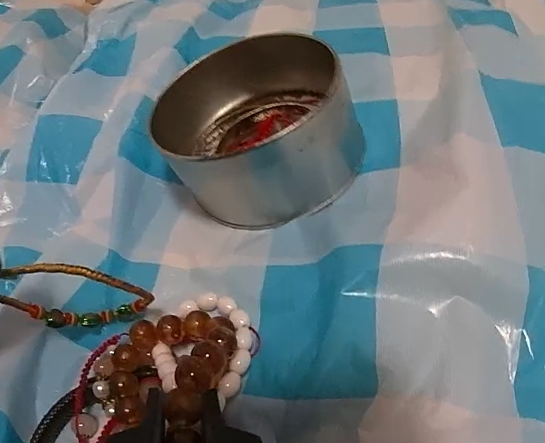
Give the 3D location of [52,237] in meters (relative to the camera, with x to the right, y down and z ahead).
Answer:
(-0.139, 0.006, 0.221)

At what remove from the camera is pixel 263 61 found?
0.211 meters

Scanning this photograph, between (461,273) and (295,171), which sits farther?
(295,171)

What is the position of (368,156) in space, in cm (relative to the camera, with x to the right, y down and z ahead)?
(4.8, -3.3, 18.8)

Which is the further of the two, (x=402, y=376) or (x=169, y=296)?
(x=169, y=296)

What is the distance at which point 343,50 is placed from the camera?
257mm

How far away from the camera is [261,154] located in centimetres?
15.0

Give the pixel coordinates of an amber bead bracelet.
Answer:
[194,371]

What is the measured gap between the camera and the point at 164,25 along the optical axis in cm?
30.2

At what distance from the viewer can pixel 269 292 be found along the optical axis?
156mm

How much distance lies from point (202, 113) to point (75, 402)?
6.58 inches

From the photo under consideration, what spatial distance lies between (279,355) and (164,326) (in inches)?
1.70

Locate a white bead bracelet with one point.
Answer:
(238,326)

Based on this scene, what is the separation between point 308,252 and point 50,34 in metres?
0.422

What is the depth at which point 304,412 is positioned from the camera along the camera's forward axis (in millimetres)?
117

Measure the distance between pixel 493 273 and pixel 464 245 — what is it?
0.56 inches

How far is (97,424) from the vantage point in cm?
12.5

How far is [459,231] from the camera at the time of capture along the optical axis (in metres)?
0.129

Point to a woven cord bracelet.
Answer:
(87, 317)

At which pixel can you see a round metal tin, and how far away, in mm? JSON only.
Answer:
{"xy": [283, 181], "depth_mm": 162}

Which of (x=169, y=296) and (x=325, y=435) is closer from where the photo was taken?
(x=325, y=435)
